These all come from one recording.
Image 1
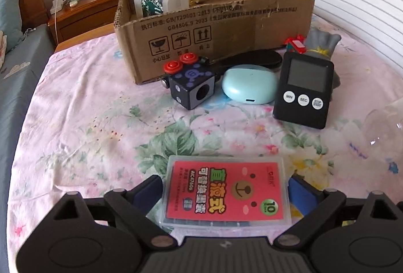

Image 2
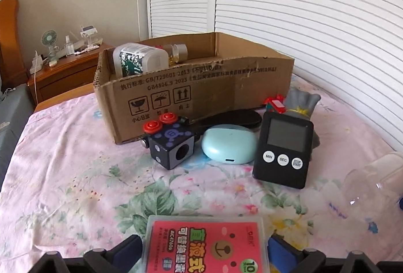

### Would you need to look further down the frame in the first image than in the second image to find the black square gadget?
no

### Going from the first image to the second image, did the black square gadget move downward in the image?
yes

